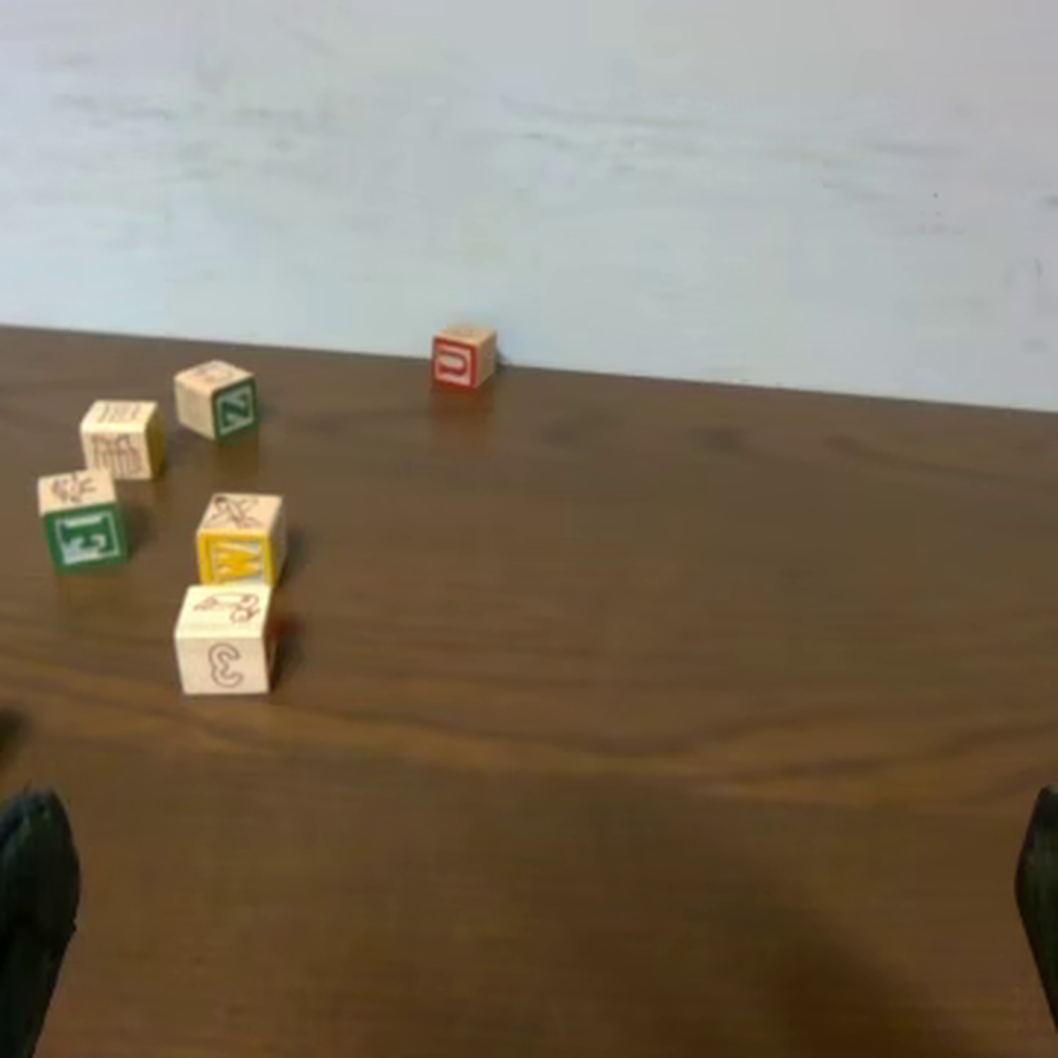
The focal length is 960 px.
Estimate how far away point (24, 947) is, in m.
0.088
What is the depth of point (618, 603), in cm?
40.7
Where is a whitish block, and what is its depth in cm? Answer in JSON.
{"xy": [227, 636], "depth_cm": 33.0}
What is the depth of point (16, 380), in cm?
54.8
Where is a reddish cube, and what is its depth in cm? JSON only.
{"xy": [456, 357], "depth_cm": 56.4}
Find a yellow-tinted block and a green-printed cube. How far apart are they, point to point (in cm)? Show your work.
Yellow-tinted block: at (239, 542), depth ≈ 38.1 cm
Green-printed cube: at (83, 515), depth ≈ 39.2 cm
Offset in the image plane ≈ 6.9 cm
Depth offset = 39.2 - 38.1 = 1.1 cm
Straight-line distance = √(offset in the image plane² + depth offset²) = √(6.9² + 1.1²) = 7.0 cm
